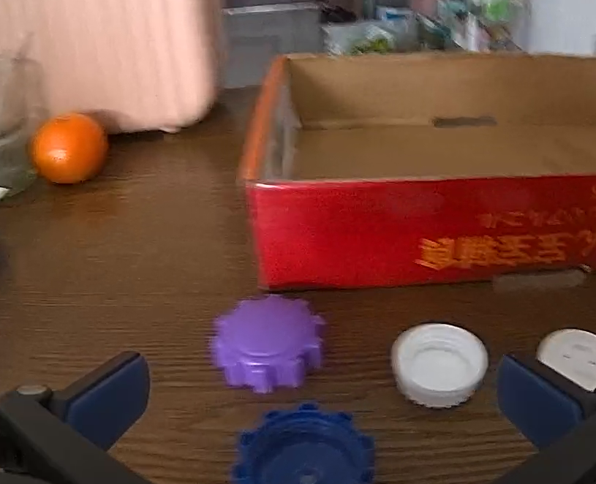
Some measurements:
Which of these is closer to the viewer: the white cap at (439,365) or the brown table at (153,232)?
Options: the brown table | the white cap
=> the white cap
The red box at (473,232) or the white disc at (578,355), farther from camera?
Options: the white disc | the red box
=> the red box
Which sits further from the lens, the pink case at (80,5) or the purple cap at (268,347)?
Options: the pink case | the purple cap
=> the pink case
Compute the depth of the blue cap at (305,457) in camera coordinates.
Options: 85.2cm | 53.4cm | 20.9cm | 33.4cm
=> 20.9cm
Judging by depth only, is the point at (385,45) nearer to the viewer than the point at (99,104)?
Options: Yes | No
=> No
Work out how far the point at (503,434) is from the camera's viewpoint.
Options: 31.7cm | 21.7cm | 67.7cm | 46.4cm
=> 21.7cm
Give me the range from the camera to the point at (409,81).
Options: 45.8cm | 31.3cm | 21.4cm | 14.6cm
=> 45.8cm
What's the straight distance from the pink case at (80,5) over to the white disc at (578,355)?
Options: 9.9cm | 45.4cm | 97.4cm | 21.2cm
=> 45.4cm
